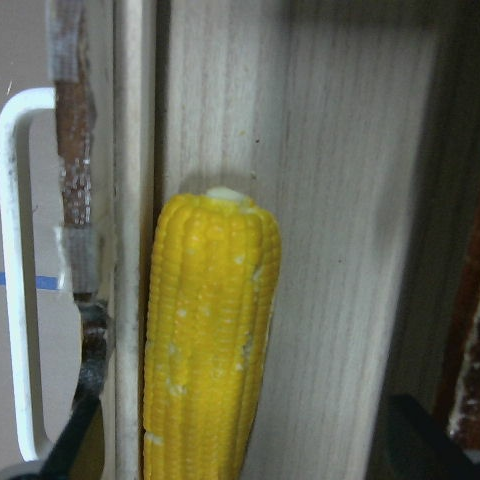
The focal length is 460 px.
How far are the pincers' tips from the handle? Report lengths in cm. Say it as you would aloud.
thirteen centimetres

